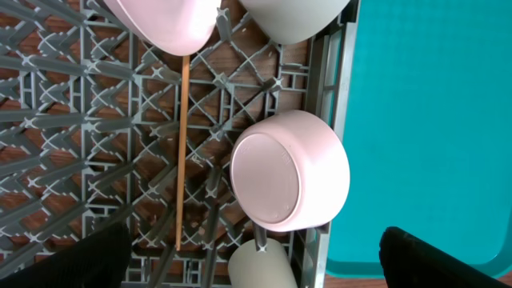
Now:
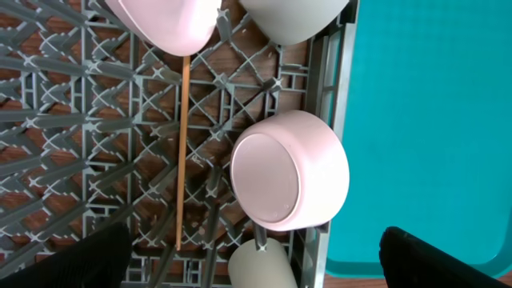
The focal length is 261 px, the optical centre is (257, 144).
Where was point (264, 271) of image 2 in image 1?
[264, 272]
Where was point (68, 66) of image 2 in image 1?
[67, 65]
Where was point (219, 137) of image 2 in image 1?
[219, 137]
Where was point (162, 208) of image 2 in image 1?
[162, 208]
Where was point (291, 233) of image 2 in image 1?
[291, 233]
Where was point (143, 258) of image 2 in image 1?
[143, 258]
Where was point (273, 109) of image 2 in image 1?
[273, 108]
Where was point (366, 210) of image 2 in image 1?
[366, 210]
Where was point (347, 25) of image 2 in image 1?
[348, 24]
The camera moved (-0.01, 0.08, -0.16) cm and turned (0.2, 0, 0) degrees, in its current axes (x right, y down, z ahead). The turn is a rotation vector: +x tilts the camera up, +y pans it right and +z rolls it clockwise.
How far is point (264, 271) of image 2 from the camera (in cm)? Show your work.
Same point in image 1: (264, 272)
Lens distortion: small
Without the rotation = (264, 272) rotated by (-0.2, 0, 0) degrees = (264, 273)
Disparity in y = 273 - 271 = 2 px, too small to triangulate
Estimated depth: about 27.0 cm
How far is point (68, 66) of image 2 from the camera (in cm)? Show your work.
Same point in image 1: (67, 65)
Lens distortion: small
Without the rotation = (67, 65) rotated by (-0.2, 0, 0) degrees = (67, 66)
Disparity in x = 67 - 68 = -1 px, too small to triangulate
Estimated depth: about 25.6 cm
